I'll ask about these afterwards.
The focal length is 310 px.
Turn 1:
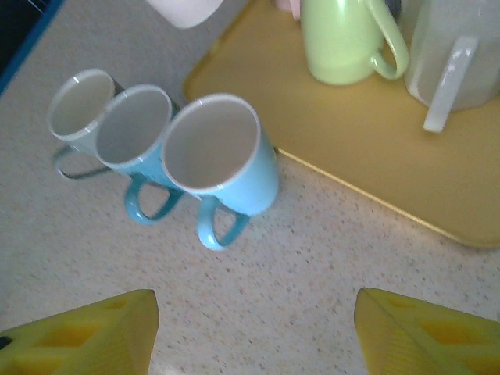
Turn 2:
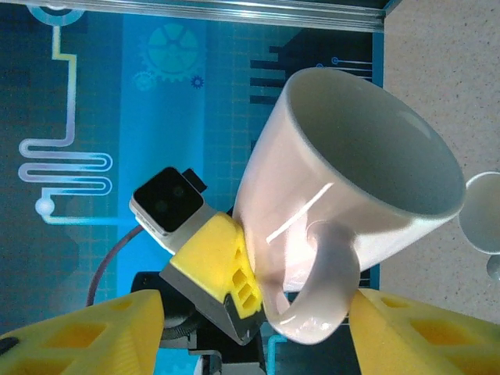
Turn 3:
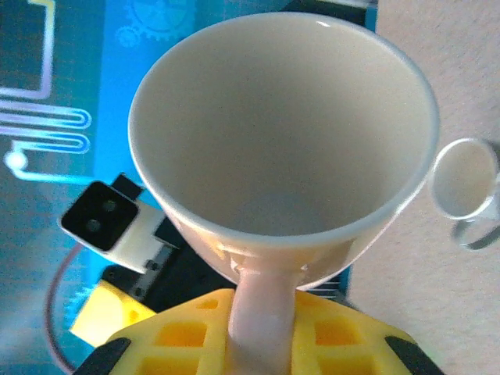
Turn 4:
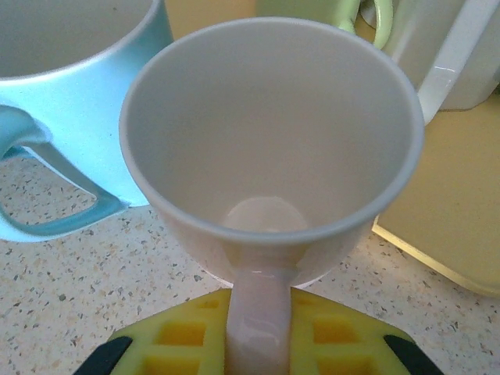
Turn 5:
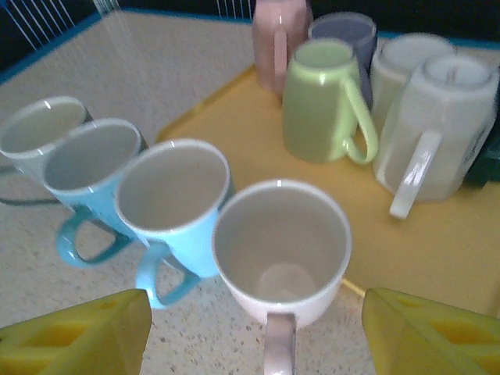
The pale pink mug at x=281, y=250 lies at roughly 10.3 inches from the camera.
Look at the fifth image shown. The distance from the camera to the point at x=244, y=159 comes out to 14.0 inches.
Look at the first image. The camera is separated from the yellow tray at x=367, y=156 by 11.5 inches.
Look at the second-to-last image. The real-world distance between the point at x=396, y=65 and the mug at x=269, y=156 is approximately 2.8 inches.
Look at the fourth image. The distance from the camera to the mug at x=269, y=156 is 5.7 inches.
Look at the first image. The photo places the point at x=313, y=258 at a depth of 10.9 inches.
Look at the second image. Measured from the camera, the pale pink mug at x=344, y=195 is 3.4 inches away.
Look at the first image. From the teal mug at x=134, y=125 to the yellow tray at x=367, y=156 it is 9.1 inches.
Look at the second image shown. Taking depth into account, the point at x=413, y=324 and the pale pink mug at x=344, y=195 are 1.4 inches apart.
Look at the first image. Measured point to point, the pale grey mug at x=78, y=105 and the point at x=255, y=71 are 8.2 inches apart.
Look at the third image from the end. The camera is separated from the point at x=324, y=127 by 4.7 inches.
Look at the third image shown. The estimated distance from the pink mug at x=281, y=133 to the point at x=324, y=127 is 0.7 inches.
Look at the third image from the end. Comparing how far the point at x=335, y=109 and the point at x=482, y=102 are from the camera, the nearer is the point at x=335, y=109.
